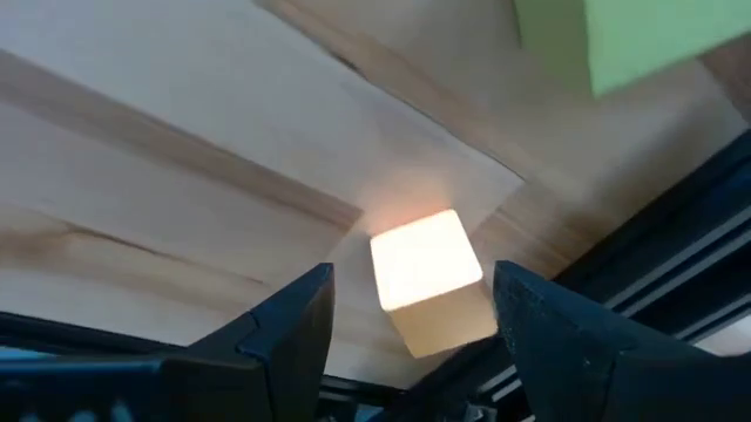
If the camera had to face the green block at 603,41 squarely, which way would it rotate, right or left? Right.
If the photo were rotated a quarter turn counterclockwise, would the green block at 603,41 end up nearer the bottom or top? Top.
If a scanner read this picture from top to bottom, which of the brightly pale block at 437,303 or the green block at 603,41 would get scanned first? The green block.
